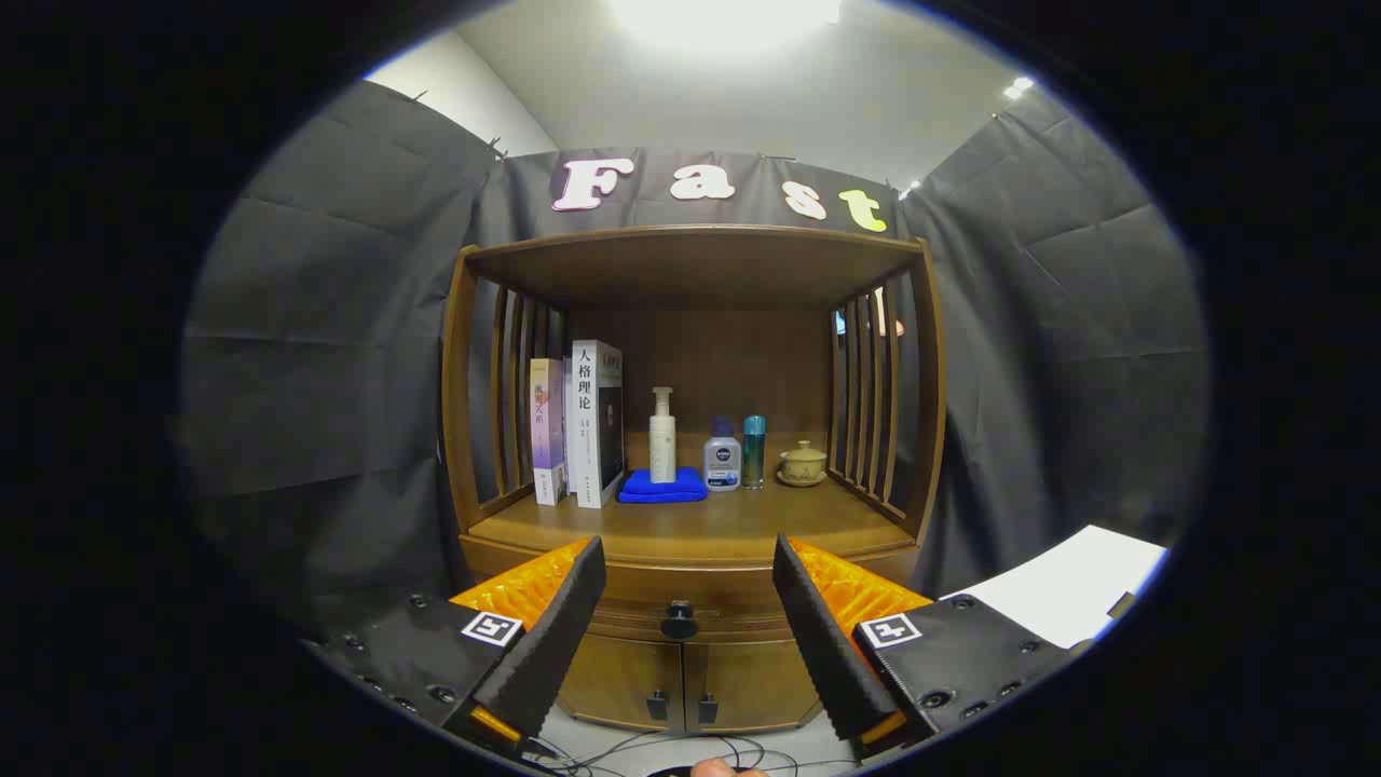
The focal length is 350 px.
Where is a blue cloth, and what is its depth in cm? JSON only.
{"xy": [644, 492], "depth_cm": 50.6}
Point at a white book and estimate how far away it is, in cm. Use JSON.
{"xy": [597, 359], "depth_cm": 47.2}
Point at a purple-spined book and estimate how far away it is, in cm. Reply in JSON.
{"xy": [544, 384], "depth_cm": 45.9}
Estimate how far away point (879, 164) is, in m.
1.171
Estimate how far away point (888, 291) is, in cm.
41.8
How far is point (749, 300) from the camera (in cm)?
60.0
